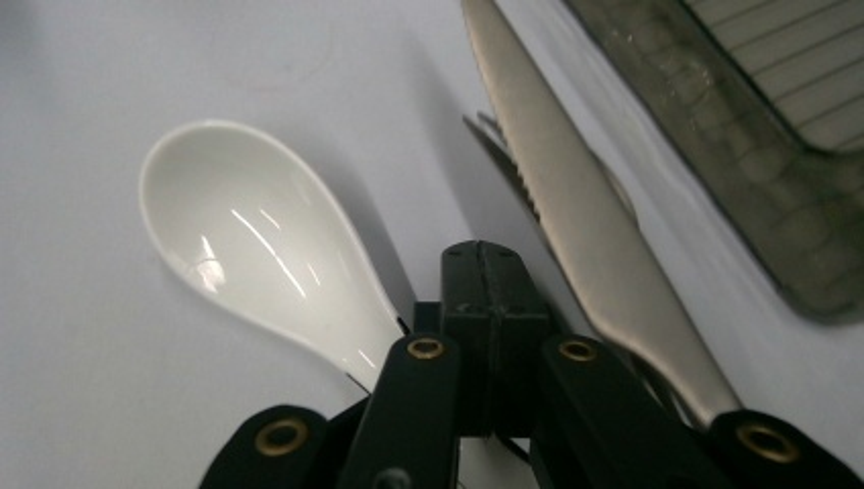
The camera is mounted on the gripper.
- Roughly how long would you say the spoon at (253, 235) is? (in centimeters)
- 7.0 centimetres
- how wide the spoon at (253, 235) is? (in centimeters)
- 4.0 centimetres
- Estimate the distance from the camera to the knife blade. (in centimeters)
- 9.3 centimetres
